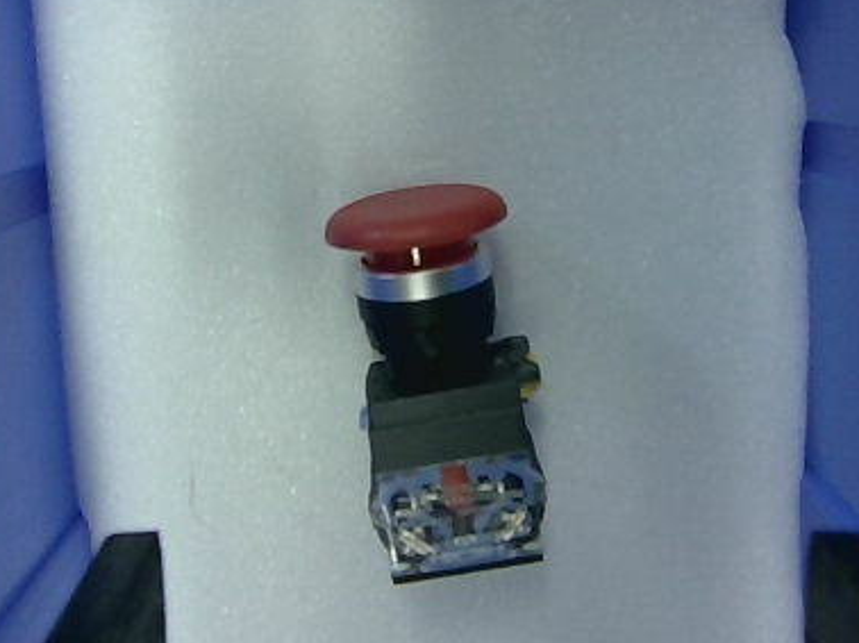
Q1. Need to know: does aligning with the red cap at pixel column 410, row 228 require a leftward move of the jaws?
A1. Yes

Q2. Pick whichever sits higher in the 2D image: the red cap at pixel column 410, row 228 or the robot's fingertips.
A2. The red cap at pixel column 410, row 228

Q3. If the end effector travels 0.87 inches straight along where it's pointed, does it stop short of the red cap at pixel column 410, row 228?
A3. Yes

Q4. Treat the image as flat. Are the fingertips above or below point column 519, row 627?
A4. Above

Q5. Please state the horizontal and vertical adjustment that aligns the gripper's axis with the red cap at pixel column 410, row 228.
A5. 0.5 inches left / 1.6 inches up

